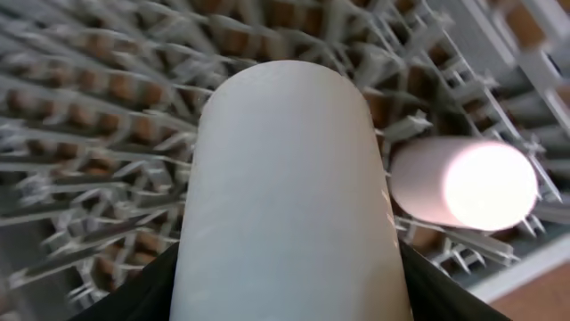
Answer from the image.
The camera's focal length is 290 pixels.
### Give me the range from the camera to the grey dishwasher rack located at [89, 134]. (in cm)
Around 30.7 cm

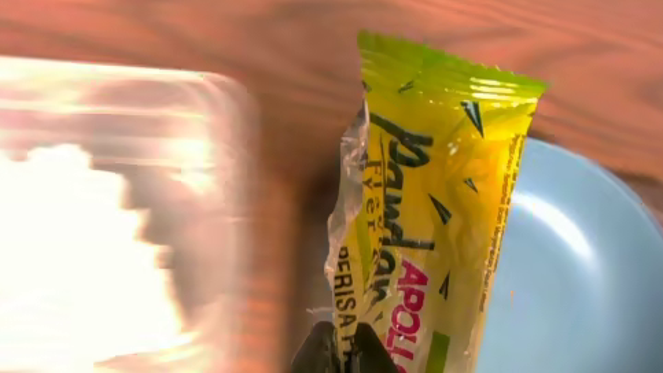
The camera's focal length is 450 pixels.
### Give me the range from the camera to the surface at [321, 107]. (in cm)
Around 30.4 cm

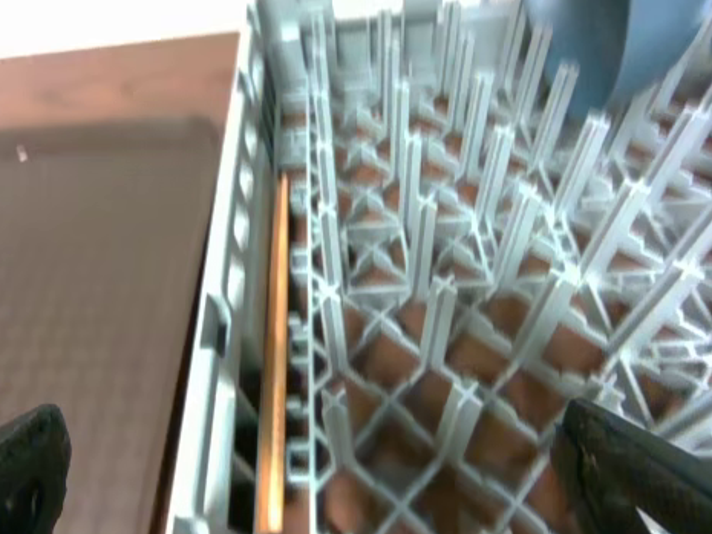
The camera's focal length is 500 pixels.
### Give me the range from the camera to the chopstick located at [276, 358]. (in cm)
Around 28.6 cm

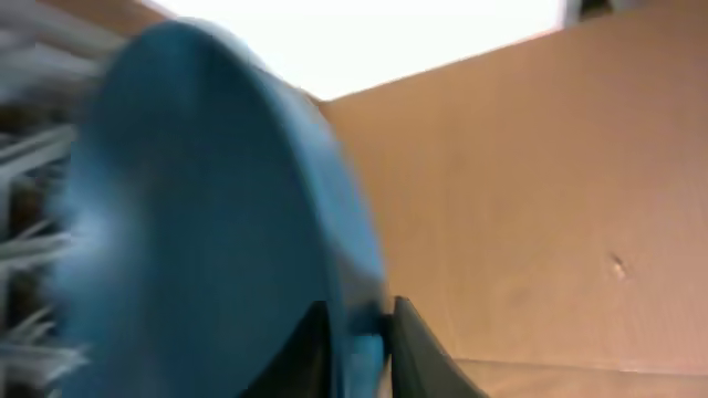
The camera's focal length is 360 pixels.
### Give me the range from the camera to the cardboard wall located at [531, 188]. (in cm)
Around 44.6 cm

